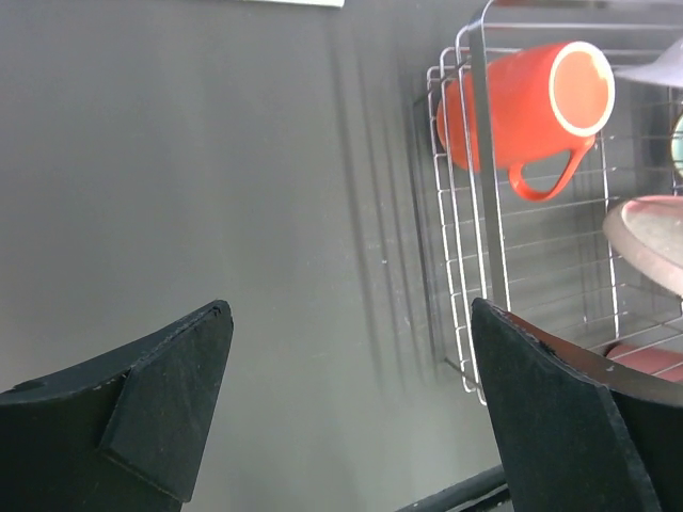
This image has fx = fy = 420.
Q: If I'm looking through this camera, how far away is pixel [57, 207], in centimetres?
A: Estimated at 27.3 cm.
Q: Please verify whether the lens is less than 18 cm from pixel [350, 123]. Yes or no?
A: no
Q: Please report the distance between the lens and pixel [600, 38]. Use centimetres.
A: About 43.5 cm from the camera.
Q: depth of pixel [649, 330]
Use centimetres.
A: Looks like 48.8 cm.
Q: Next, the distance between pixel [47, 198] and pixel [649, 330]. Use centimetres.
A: Just about 60.9 cm.
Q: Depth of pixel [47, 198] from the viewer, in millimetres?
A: Roughly 271 mm from the viewpoint.
